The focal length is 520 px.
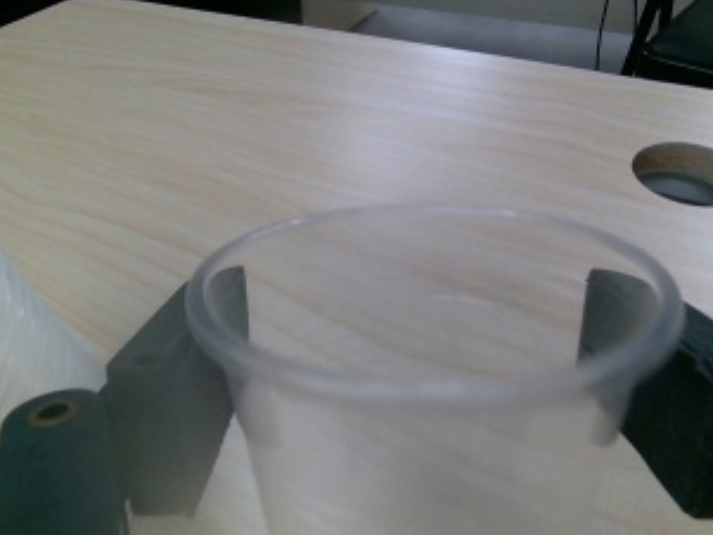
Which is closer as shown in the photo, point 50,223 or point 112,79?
point 50,223

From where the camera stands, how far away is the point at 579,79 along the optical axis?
302 mm

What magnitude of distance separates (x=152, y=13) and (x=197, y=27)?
0.220ft

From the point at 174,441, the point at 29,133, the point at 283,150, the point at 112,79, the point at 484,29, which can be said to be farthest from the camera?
the point at 484,29

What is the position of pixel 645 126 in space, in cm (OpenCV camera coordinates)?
(14.9, -7.3, 26.1)

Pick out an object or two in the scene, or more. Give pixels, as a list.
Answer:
- single clear plastic cup (437, 377)

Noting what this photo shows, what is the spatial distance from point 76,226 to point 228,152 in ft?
0.27

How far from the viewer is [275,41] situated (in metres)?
0.38

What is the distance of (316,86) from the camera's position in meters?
0.33

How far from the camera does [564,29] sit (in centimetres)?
141.1

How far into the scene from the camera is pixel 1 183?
0.930ft

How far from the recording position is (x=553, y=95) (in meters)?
0.29

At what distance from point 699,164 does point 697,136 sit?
0.048 feet

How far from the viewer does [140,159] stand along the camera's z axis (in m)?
0.28

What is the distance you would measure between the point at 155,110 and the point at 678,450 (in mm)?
328

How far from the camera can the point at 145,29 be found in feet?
1.40

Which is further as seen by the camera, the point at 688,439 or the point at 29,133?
the point at 29,133

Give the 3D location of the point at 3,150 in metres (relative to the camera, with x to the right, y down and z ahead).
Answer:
(-0.209, -0.069, 0.308)
